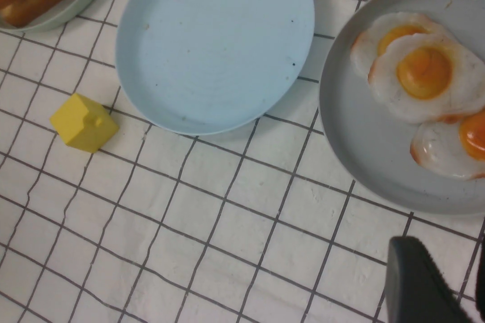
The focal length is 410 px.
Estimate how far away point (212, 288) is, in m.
0.33
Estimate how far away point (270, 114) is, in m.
0.35
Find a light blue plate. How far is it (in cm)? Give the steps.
Pixel: (212, 54)
Opposite edges: (116, 67), (301, 67)
Apparent size = 301 − 116 = 185 px
Physical size ≈ 17.4 cm
Depth = focal length × physical size / apparent size = 410 × 17.4 / 185 = 38.6 cm
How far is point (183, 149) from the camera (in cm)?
36.3
